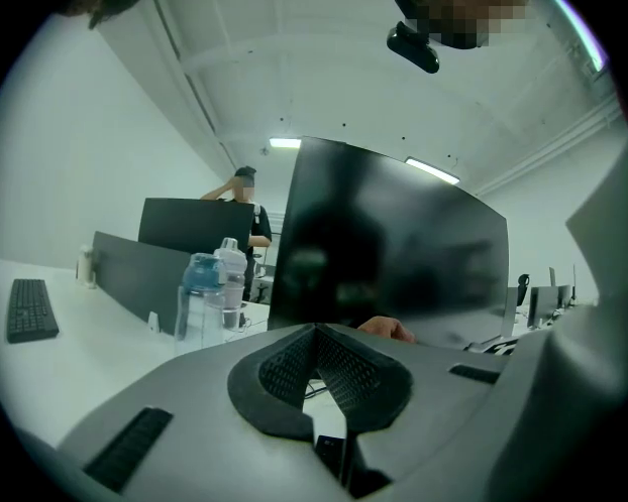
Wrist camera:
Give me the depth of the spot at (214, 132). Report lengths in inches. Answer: About 84.3 inches.
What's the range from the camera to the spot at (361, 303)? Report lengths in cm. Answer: 21.4 centimetres.
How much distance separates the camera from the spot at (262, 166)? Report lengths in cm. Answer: Roughly 327.7 centimetres.
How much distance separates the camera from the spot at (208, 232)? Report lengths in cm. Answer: Depth: 49.9 centimetres.
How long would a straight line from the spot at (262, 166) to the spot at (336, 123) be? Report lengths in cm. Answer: It's about 202.8 centimetres.
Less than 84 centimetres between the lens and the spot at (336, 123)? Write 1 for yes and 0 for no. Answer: 0
